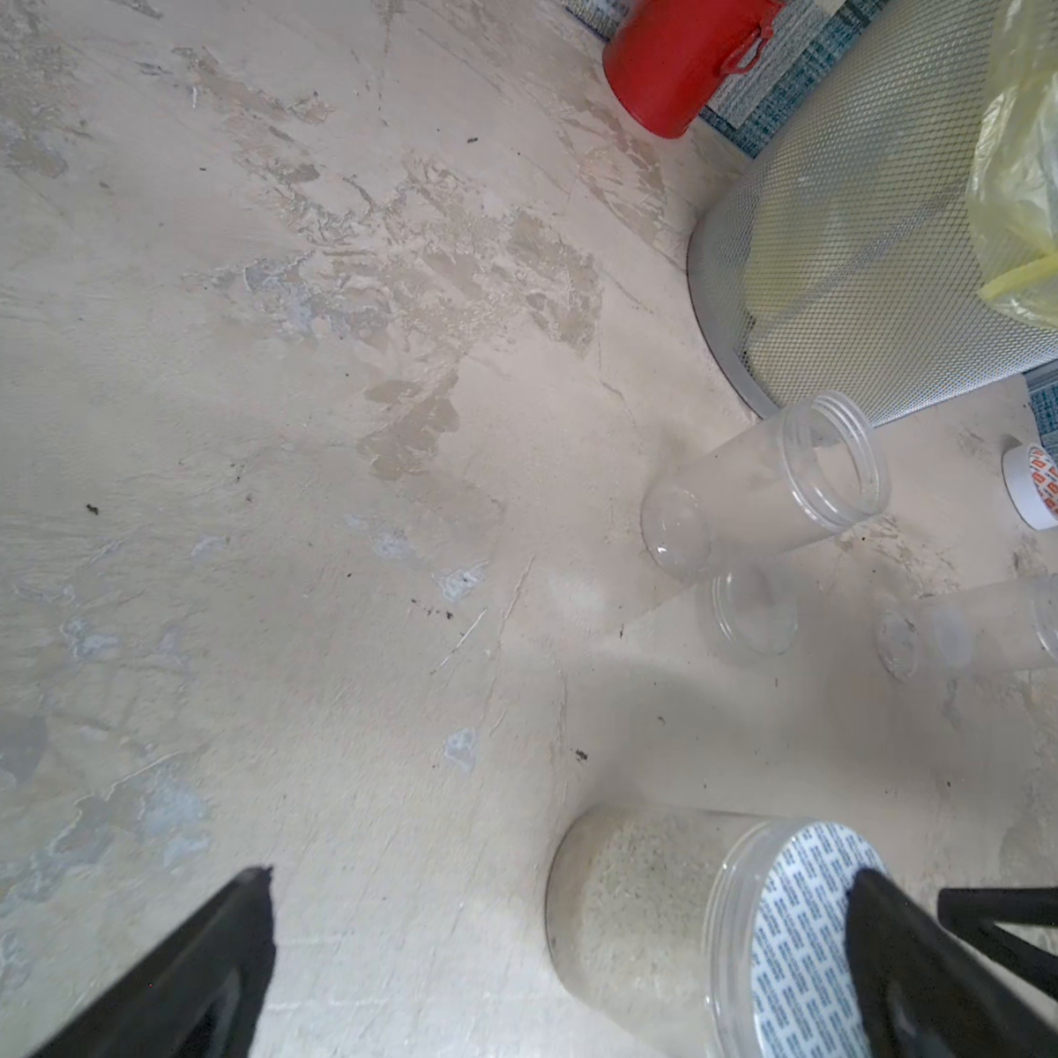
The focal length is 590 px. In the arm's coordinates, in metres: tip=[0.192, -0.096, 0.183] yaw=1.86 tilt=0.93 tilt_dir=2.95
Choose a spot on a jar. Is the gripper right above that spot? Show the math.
Jar: pixel (644, 924)
Spot straight below the gripper: (338, 777)
Offset right in the image ≈ 0.096 m
Offset up in the image ≈ -0.045 m
Image right, in the arm's axes = (cos(yaw), sin(yaw)) = (cos(1.86), sin(1.86)) = (-0.285, 0.958)
Image up, in the arm's axes = (-sin(yaw), cos(yaw)) = (-0.958, -0.285)
Move = offset right · image right + offset up · image up = 0.096 · (-0.285, 0.958) + (-0.045) · (-0.958, -0.285) = (0.016, 0.105) m
New position = tip + move = (0.192, -0.096) + (0.016, 0.105) = (0.208, 0.009) m
Length of the move = √(0.016² + 0.105²) = 0.106 m
Lined up (within 0.02 m)? 0.106 ≥ 0.02, so no
